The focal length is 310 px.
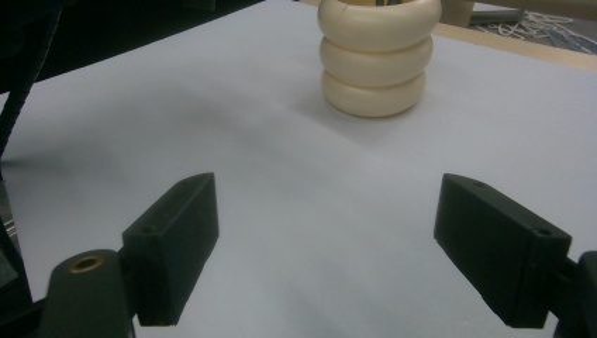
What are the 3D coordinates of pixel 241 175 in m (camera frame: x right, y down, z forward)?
(-0.047, 0.005, 0.255)

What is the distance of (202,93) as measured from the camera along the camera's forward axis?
1.163 feet

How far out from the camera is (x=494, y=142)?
25.7 cm

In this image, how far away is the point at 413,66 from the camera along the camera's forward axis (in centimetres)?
25.8

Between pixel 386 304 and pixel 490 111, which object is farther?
pixel 490 111

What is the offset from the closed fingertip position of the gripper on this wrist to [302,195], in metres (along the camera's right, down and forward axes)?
(-0.006, 0.013, 0.122)

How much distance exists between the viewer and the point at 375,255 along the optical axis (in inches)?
7.63

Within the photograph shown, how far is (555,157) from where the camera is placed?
24.0cm

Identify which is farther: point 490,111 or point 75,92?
point 75,92

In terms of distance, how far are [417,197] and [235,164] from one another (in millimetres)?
149

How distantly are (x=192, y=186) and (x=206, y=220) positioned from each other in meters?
0.01

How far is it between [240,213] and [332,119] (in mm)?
134

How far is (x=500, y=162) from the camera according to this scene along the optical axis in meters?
0.24

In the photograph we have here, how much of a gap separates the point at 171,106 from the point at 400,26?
248 millimetres

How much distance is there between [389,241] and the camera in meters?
0.20

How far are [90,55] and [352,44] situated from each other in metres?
0.44

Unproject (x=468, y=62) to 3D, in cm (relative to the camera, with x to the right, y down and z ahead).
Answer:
(20.0, -12.5, 35.7)

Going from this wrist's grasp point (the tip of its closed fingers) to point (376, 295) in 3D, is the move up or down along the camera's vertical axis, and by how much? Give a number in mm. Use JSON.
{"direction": "down", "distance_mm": 66}

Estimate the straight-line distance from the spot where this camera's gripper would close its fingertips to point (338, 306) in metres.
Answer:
0.10

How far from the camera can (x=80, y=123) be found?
33.0 cm

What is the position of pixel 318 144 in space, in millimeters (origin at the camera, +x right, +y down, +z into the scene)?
(19, -22, 275)

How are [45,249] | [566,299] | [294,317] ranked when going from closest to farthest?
[566,299] < [294,317] < [45,249]

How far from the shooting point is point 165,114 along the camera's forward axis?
0.33 meters

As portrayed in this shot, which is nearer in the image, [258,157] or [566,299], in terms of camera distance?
[566,299]

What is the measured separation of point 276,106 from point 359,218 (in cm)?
16.3

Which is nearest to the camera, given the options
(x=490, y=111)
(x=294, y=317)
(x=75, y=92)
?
(x=294, y=317)

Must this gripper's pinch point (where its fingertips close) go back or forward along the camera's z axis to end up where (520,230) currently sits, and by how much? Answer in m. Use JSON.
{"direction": "back", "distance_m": 0.044}
